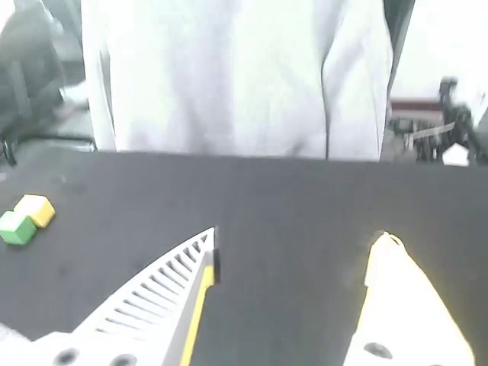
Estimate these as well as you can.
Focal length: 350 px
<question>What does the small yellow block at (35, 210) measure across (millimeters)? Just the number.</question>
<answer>37</answer>
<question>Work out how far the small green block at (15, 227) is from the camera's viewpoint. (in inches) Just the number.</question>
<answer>18.5</answer>
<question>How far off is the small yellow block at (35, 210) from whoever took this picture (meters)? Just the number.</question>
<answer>0.495</answer>
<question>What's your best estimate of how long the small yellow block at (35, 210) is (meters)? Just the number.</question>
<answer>0.052</answer>
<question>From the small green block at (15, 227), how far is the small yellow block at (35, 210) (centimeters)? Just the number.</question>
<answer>3.5</answer>
